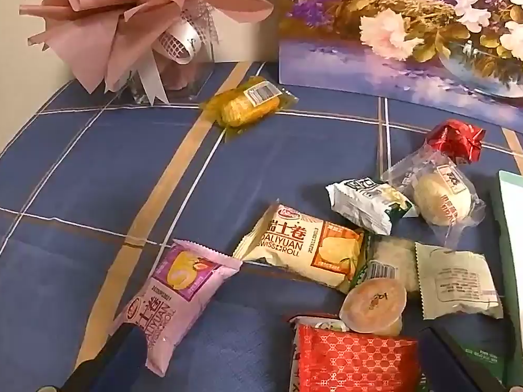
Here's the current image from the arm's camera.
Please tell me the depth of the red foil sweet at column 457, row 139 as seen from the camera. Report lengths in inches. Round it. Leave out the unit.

12

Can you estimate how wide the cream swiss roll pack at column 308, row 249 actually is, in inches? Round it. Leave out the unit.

2

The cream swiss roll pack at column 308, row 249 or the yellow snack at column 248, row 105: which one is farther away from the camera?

yellow snack

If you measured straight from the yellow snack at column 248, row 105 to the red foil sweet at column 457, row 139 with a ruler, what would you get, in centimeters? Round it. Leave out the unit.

24

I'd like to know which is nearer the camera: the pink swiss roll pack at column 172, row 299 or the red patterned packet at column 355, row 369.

red patterned packet

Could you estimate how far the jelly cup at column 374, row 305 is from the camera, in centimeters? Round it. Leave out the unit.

21

